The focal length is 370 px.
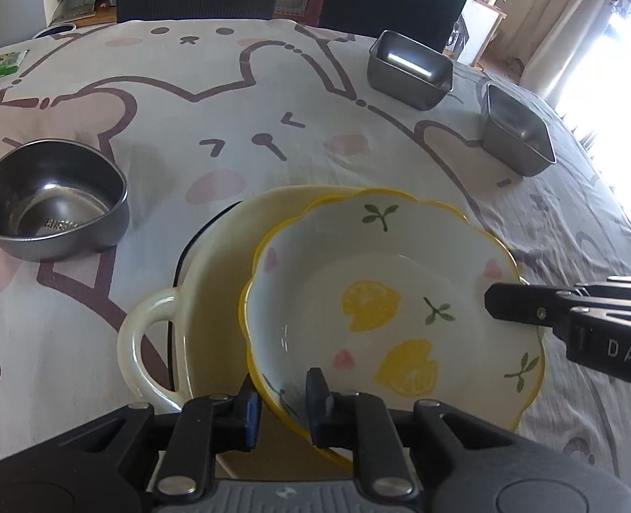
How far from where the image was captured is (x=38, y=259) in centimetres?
17.5

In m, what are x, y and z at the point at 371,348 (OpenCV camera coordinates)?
(0.029, 0.047, 0.184)

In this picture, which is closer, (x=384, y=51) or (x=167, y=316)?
(x=167, y=316)

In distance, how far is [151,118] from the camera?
0.948 ft

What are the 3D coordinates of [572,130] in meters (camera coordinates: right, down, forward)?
(2.016, -1.033, 2.227)

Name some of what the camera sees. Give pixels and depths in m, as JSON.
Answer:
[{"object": "round steel bowl", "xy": [51, 201], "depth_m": 0.212}]

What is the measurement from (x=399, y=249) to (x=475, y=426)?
0.13 meters

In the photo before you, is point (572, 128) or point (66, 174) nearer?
point (66, 174)

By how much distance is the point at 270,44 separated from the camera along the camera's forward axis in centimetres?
41.7

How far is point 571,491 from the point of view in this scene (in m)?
0.05

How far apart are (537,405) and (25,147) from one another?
0.42 m

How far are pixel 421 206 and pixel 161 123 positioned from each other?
0.23 metres

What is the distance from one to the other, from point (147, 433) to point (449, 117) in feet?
1.56

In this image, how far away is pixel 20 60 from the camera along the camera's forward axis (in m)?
0.30

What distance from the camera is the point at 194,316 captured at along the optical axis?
0.478 feet

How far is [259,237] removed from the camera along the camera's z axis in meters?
0.18

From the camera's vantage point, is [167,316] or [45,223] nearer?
[167,316]

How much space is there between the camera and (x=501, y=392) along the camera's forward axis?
0.538 feet
